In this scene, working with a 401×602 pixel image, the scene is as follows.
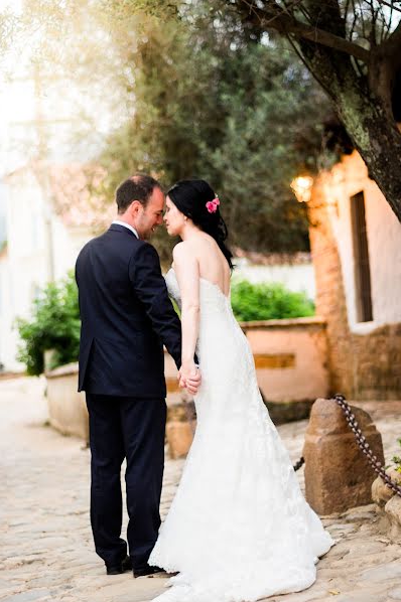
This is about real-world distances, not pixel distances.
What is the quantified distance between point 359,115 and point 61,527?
3.56m

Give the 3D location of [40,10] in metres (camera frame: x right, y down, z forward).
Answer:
(-1.09, -1.98, 5.91)

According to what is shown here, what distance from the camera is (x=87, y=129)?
12.5m

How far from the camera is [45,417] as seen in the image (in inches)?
648

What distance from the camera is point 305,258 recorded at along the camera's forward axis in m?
24.3

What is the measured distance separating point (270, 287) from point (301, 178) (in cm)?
569

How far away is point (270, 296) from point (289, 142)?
558 centimetres

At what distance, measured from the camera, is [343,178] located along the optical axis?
12.3 m

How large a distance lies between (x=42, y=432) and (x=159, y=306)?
1018cm

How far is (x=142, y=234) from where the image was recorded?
15.0 ft

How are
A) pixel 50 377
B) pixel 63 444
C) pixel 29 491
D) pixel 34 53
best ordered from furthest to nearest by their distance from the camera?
1. pixel 50 377
2. pixel 63 444
3. pixel 29 491
4. pixel 34 53

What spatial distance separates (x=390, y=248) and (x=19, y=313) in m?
27.0

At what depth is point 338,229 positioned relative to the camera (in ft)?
42.1

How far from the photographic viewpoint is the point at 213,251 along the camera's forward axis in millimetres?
4481

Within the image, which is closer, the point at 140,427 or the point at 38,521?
the point at 140,427

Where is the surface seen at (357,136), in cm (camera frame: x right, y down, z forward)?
(104, -109, 576)

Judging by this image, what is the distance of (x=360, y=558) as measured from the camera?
13.9 feet

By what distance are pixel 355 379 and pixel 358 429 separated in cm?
739

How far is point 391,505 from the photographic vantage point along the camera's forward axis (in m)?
4.52

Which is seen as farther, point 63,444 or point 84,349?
point 63,444

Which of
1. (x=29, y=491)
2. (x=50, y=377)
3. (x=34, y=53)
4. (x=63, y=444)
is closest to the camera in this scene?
(x=34, y=53)

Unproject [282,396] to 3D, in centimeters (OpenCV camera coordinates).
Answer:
(127, 148, 1347)

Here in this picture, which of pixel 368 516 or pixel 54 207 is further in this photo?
pixel 54 207
